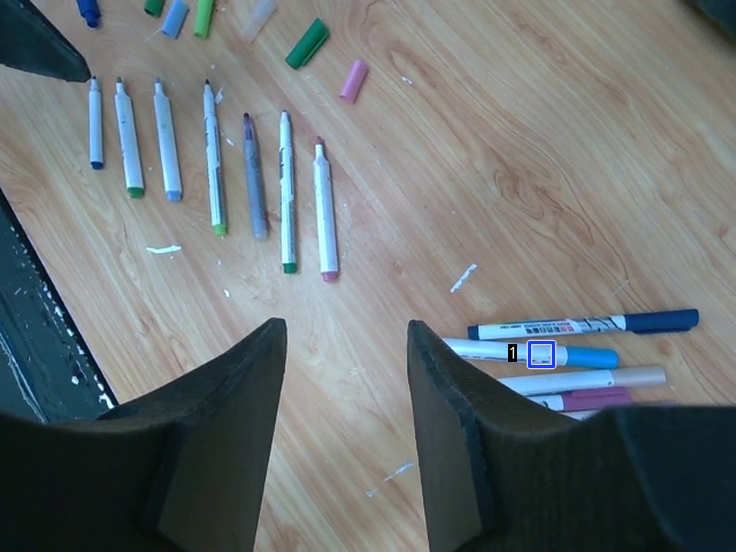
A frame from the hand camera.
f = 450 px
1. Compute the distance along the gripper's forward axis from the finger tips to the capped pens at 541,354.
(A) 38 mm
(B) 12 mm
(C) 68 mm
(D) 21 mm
C
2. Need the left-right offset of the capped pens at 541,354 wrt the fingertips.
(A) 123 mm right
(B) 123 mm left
A
